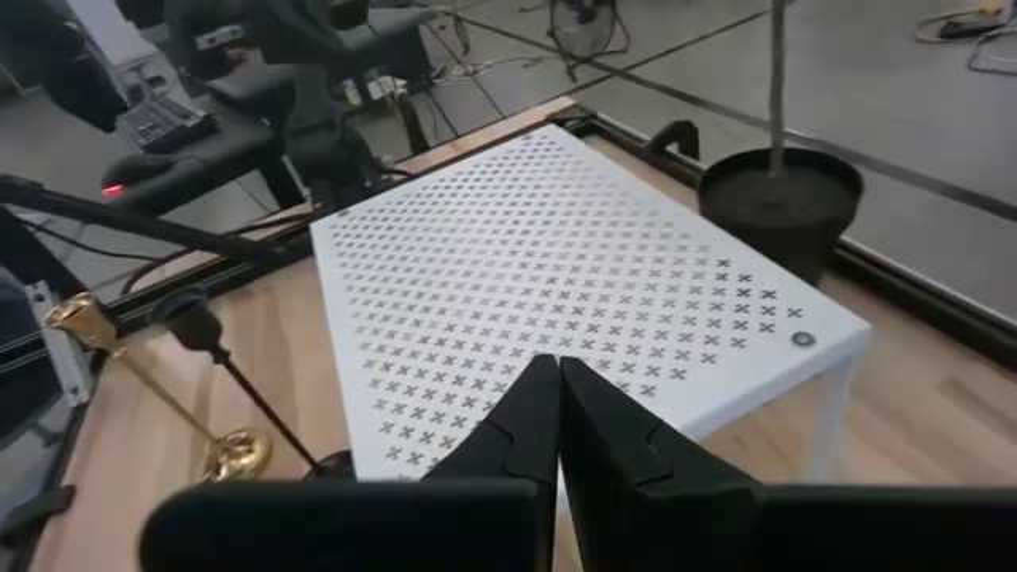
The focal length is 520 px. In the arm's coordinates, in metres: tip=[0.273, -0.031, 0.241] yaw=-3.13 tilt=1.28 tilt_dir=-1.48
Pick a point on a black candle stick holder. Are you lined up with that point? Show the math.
Black candle stick holder: at (181, 312)
Spot straight below the gripper: below the image
Error right in the image ≈ -0.208 m
Error up in the image ≈ 0.136 m
Image right, in the arm's axes = (cos(yaw), sin(yaw)) = (cos(-3.13), sin(-3.13)) = (-1.000, -0.012)
Image up, in the arm's axes = (-sin(yaw), cos(yaw)) = (0.012, -1.000)
Move = error right × image right + error up × image up = -0.208 × (-1.000, -0.012) + 0.136 × (0.012, -1.000) = (0.210, -0.134) m
Target = tip + move = (0.273, -0.031) + (0.210, -0.134) = (0.483, -0.165) m
Length of the move = √(0.210² + (-0.134)²) = 0.249 m
Lined up (within 0.02 m)? 0.249 ≥ 0.02, so no
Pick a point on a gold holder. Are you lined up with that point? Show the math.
Gold holder: at (239, 455)
Spot straight below the gripper: below the image
Error right in the image ≈ -0.317 m
Error up in the image ≈ 0.189 m
Image right, in the arm's axes = (cos(yaw), sin(yaw)) = (cos(-3.13), sin(-3.13)) = (-1.000, -0.012)
Image up, in the arm's axes = (-sin(yaw), cos(yaw)) = (0.012, -1.000)
Move = error right × image right + error up × image up = -0.317 × (-1.000, -0.012) + 0.189 × (0.012, -1.000) = (0.319, -0.185) m
Target = tip + move = (0.273, -0.031) + (0.319, -0.185) = (0.592, -0.216) m
Length of the move = √(0.319² + (-0.185)²) = 0.369 m
Lined up (within 0.02 m)? 0.369 ≥ 0.02, so no
